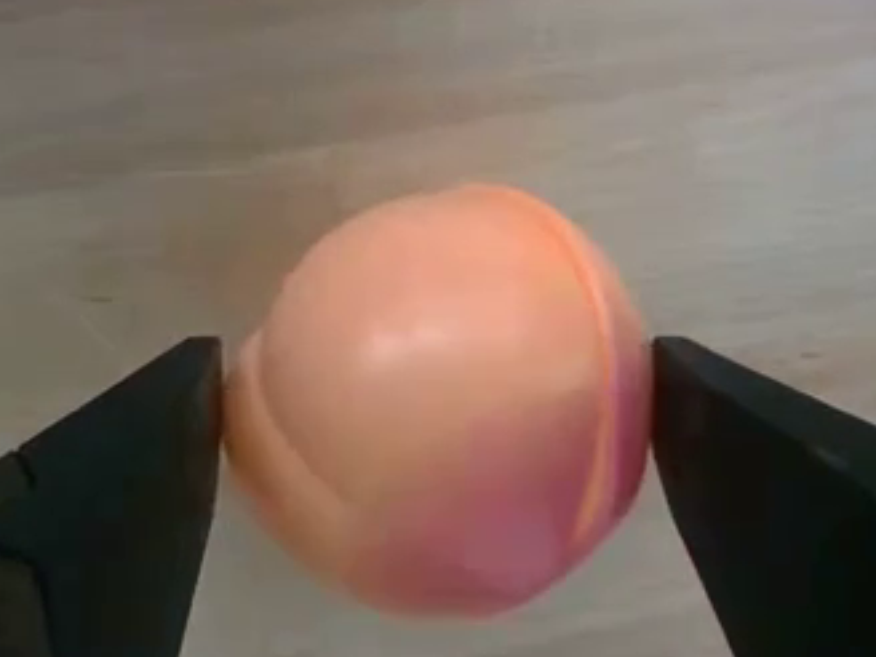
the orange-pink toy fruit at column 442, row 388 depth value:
3.7 in.
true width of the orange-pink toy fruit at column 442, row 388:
2.0 in.
